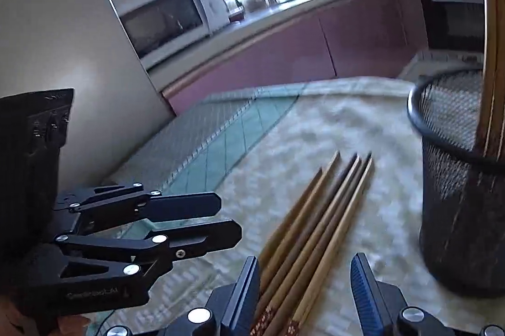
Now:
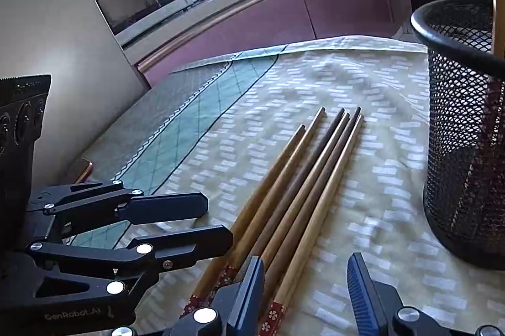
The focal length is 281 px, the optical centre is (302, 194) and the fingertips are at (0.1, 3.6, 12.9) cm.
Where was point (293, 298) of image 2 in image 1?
[308, 317]
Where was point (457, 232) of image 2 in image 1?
[446, 265]
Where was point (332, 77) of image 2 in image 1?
[347, 121]
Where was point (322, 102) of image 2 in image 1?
[338, 146]
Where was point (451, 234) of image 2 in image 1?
[441, 267]
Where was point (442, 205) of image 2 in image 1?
[434, 242]
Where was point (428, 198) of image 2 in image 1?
[423, 236]
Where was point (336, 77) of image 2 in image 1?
[351, 121]
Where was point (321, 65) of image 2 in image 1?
[337, 108]
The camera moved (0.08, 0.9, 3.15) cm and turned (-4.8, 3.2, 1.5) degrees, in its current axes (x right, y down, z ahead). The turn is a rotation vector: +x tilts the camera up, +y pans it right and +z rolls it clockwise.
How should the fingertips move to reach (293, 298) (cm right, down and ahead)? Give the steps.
Same point in image 1: (308, 317)
Lens distortion: small
Without the rotation = (308, 317) rotated by (4.8, -3.2, -1.5) degrees = (295, 290)
Disparity in y = 290 − 298 = -8 px, too small to triangulate
Depth by eye ≈ 12.9 cm
Right of the camera ≈ -0.5 cm
Down from the camera ≈ 5.0 cm
From the fingertips = (right, down, depth) − fingertips = (-0.5, 5.0, 12.9) − (0.1, 3.6, 12.9) = (-0.6, 1.4, 0.0) cm
Between the fingers? maybe
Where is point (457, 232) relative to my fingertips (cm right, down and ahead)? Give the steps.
Same point in image 1: (446, 265)
Lens distortion: large, but it has little effect on this depth
Without the rotation = (446, 265) rotated by (4.8, -3.2, -1.5) degrees = (426, 235)
Disparity in x = 426 − 457 = -31 px
Pixels from centre = 426 − 302 = 124 px
Depth = (focal length × move right − pixels from centre × move ahead) ÷ disparity = (281 × 0.08 − 124 × 3.15) ÷ (-31) = (22.48 − 390.6) ÷ (-31) = -368.12 ÷ (-31) = 11.9 cm
Right of the camera ≈ 7.4 cm
Down from the camera ≈ 1.8 cm
From the fingertips = (right, down, depth) − fingertips = (7.4, 1.8, 11.9) − (0.1, 3.6, 12.9) = (7.3, -1.8, -1.0) cm
Between the fingers? no
